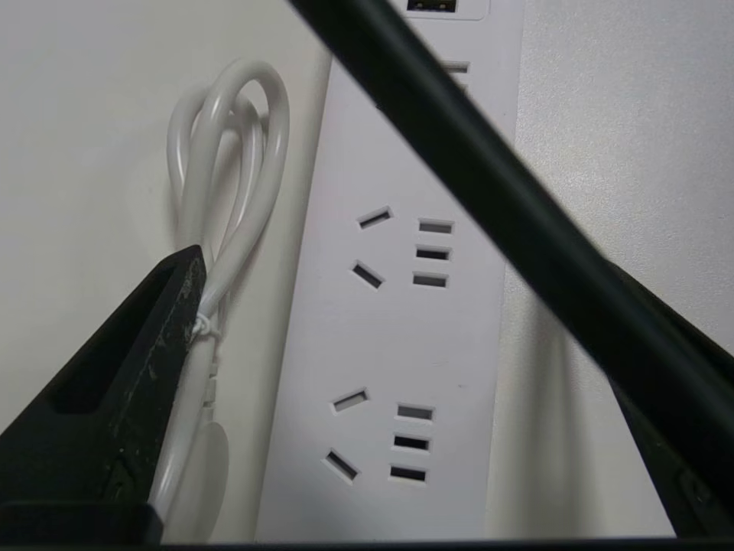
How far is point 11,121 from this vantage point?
17.6cm

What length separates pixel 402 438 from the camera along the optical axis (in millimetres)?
109

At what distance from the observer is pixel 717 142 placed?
0.486ft

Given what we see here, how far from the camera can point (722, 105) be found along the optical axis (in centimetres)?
15.0

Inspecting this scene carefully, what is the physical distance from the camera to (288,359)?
0.115 m

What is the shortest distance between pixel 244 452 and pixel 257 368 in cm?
2.5

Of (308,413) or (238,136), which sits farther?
(238,136)

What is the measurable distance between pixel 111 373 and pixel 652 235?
5.66 inches

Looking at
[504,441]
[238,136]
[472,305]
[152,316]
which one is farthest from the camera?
[238,136]

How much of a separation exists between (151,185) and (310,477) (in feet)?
0.366

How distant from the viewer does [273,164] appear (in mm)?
150

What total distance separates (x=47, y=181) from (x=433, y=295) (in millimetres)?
144

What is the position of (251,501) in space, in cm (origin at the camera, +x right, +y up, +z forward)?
(-3.3, -6.5, 14.1)

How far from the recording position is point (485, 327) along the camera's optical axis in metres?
0.113

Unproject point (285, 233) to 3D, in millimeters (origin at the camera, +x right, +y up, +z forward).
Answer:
(-26, 13, 156)

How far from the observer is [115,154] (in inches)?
6.64

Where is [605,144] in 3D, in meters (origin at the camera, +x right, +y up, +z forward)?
(0.072, 0.040, 0.151)

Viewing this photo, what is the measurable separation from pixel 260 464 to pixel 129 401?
7.5 centimetres

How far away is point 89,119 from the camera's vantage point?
17.3 cm

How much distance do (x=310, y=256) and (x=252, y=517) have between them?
3.09 inches

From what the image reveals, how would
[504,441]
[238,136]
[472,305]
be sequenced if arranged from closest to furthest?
[472,305] < [504,441] < [238,136]

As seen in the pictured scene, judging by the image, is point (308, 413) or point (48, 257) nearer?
point (308, 413)

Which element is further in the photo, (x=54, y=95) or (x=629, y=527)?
(x=54, y=95)
